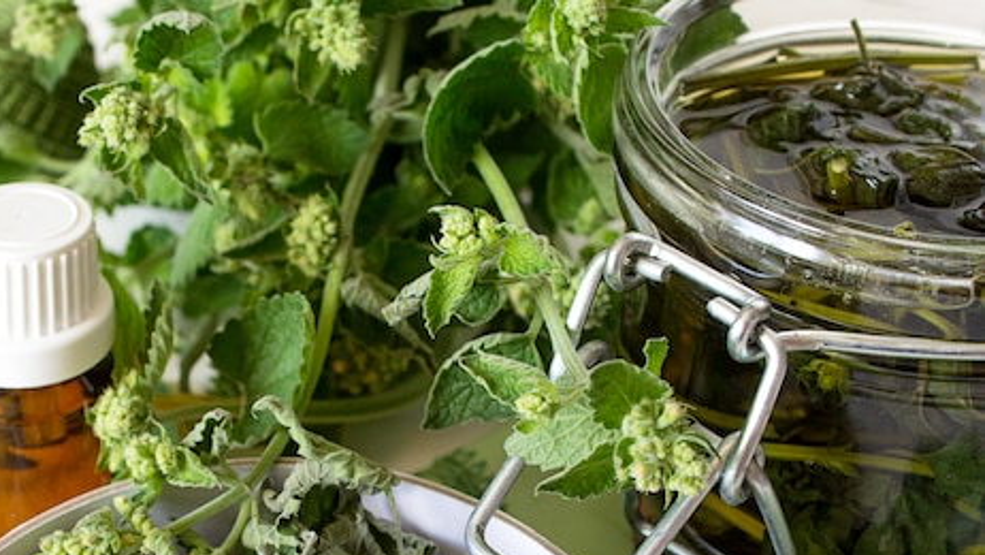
Side to side, the width of the herb stem near (354, 205) is about 0.3 centimeters.
In this image, the depth of the herb stem near (354, 205) is roughly 45.2 centimeters.
The z-distance from the camera to the metal wire clasp near (725, 468) is 37.2 centimeters.
